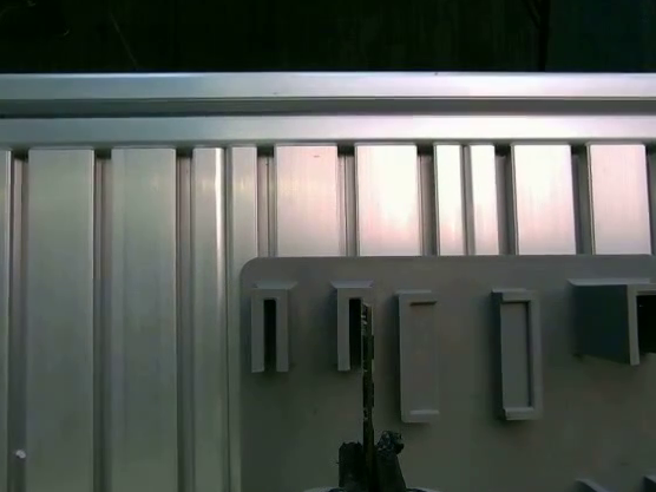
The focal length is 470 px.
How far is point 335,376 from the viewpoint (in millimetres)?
216

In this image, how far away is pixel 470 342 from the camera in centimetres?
21.8

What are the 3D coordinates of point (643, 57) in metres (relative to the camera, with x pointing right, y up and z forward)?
(0.747, 0.447, 1.102)

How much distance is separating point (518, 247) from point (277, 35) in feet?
3.21

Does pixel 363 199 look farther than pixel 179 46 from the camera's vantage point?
No

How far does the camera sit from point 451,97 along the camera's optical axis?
0.23m

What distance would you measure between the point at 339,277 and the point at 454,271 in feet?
0.18

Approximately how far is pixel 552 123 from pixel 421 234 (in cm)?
8.8

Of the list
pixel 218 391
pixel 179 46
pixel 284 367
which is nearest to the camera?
pixel 284 367

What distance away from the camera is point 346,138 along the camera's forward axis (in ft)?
0.76

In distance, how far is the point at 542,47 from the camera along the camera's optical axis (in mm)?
1021

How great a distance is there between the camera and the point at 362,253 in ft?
0.74

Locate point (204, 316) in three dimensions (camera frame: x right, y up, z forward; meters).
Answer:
(-0.058, -0.034, 0.222)

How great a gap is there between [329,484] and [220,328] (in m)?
0.09

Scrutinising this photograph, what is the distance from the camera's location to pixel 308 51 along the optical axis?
41.69 inches

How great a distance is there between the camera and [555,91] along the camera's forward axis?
236mm

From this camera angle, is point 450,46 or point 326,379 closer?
point 326,379
